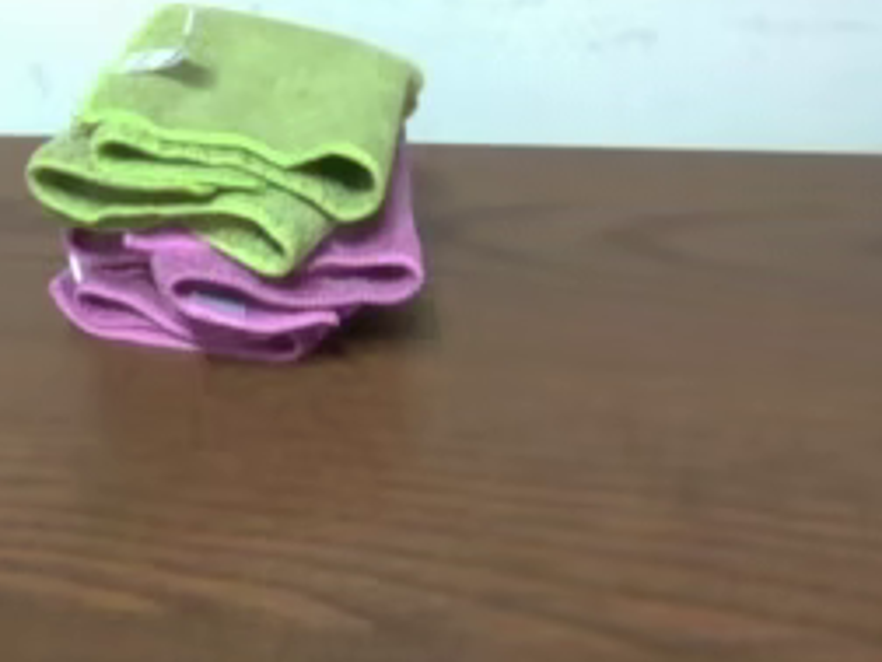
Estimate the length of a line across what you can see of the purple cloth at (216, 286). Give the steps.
Actual size ~ 13.8 cm
Edges: (72, 319), (416, 241)
Apparent size = sqrt((416 - 72)**2 + (319 - 241)**2) = 353 px
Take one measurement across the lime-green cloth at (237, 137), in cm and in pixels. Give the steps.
Actual size ~ 11.3 cm
Edges: (90, 98), (387, 177)
Apparent size = sqrt((387 - 90)**2 + (177 - 98)**2) = 307 px
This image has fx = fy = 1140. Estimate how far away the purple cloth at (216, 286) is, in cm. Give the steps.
Distance from the camera = focal length * actual size / apparent size = 1140 * 13.8 / 353 = 44.6 cm
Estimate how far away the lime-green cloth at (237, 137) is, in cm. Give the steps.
Distance from the camera = focal length * actual size / apparent size = 1140 * 11.3 / 307 = 42.0 cm
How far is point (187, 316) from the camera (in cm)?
41.8
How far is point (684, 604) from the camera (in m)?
0.328
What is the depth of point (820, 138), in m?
0.585
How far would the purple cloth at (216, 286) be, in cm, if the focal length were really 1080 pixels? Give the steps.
Distance from the camera = focal length * actual size / apparent size = 1080 * 13.8 / 353 = 42.2 cm
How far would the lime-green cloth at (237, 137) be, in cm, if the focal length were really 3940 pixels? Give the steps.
Distance from the camera = focal length * actual size / apparent size = 3940 * 11.3 / 307 = 145.0 cm
